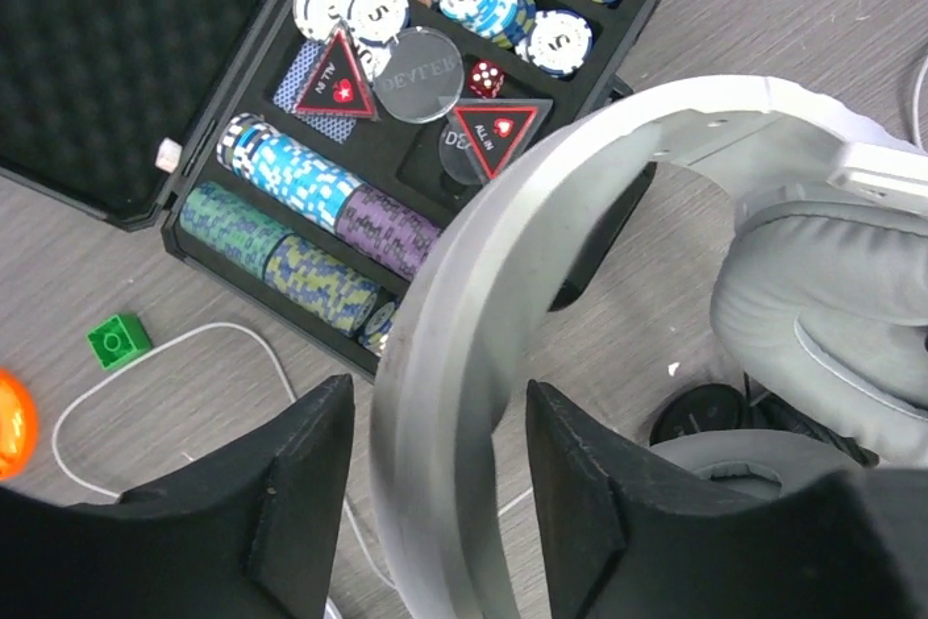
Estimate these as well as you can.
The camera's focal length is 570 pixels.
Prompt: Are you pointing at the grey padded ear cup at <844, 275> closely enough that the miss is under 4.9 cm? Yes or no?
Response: no

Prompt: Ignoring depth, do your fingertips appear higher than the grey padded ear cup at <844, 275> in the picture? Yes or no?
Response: no

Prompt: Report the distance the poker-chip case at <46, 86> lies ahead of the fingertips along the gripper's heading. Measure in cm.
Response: ~24.5 cm

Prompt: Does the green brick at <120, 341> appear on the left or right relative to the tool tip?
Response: left

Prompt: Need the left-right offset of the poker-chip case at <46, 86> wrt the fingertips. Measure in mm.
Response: left by 240 mm

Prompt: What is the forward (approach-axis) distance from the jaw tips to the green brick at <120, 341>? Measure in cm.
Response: ~17.8 cm

